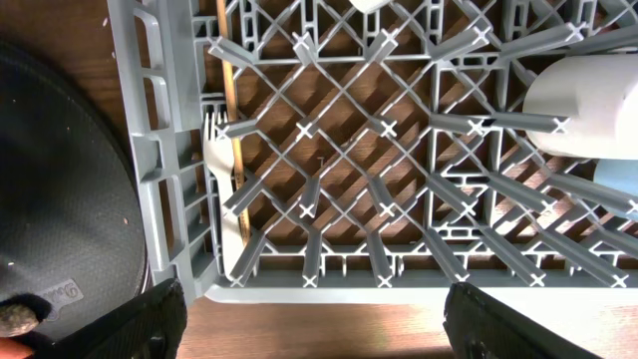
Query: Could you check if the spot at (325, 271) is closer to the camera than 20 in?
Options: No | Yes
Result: Yes
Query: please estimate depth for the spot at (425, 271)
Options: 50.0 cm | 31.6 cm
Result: 31.6 cm
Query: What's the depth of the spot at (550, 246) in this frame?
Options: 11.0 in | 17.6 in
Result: 11.0 in
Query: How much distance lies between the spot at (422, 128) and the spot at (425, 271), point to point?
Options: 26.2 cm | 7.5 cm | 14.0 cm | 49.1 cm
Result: 14.0 cm
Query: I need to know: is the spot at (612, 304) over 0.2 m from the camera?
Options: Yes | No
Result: Yes
